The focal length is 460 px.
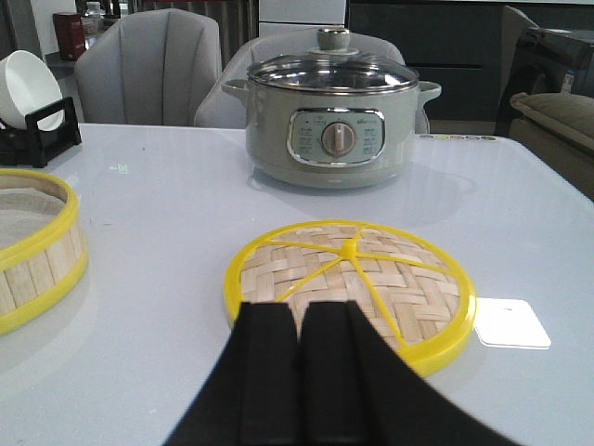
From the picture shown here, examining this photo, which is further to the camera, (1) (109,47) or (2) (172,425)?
(1) (109,47)

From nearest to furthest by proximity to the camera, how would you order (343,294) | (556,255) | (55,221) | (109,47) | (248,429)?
(248,429) < (343,294) < (55,221) < (556,255) < (109,47)

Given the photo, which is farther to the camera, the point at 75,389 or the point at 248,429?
the point at 75,389

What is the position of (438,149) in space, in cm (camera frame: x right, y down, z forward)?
(25.9, -11.3, 82.2)

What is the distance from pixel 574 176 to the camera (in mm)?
1338

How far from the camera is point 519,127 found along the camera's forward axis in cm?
166.2

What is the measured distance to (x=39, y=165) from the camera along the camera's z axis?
0.693 metres

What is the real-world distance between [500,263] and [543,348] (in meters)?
0.128

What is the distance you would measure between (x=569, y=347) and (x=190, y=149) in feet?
2.039

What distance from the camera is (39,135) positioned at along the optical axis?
684 mm

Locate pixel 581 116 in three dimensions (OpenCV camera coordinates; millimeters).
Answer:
(843, -280, 1352)

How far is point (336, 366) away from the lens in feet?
0.295

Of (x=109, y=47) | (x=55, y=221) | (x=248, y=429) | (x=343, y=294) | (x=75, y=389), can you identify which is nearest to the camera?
(x=248, y=429)

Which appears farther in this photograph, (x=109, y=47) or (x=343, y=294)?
(x=109, y=47)

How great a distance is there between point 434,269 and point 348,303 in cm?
32.2

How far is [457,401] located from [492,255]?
22.1 cm

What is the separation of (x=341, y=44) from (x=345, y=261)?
1.224ft

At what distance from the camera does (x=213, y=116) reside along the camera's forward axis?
96.6 cm

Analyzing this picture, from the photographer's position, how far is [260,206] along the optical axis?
592 mm

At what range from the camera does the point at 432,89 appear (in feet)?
2.112

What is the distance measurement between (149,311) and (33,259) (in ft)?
0.337

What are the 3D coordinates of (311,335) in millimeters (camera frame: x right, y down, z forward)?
(4, 27, 99)

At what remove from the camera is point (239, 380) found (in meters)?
0.083
